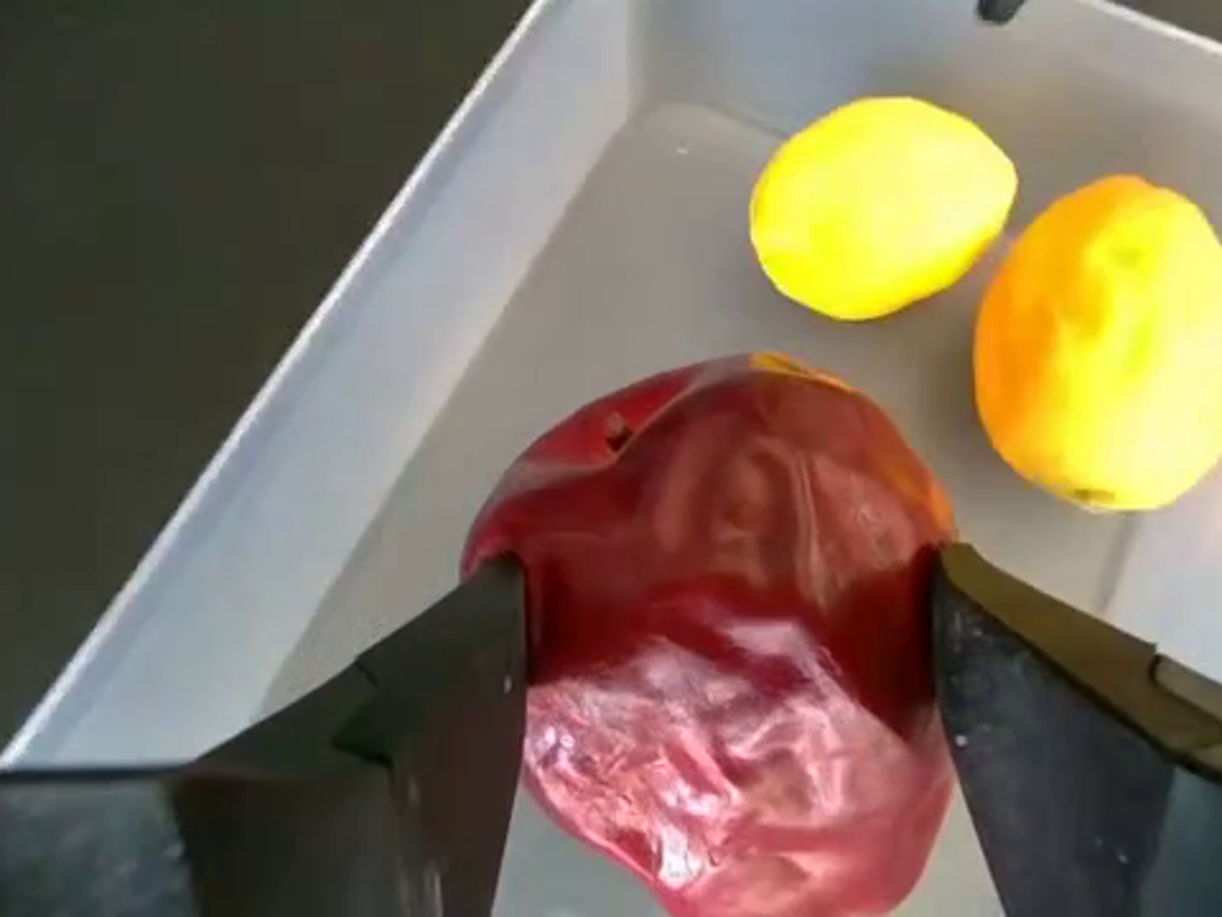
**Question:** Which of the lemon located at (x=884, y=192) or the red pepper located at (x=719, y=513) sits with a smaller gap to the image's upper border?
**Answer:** the lemon

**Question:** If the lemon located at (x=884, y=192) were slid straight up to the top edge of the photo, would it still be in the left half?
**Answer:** no

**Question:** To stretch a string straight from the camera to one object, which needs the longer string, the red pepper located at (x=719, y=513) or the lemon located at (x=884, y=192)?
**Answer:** the lemon

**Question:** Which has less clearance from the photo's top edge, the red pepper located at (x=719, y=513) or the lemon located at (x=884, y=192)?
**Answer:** the lemon

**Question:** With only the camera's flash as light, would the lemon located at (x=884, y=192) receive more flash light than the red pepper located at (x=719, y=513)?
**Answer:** no

